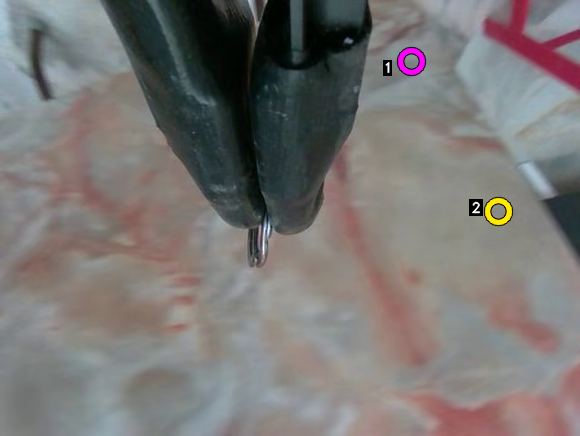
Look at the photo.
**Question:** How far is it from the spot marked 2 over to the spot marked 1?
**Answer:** 8.1 inches.

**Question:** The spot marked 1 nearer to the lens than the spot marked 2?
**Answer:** No.

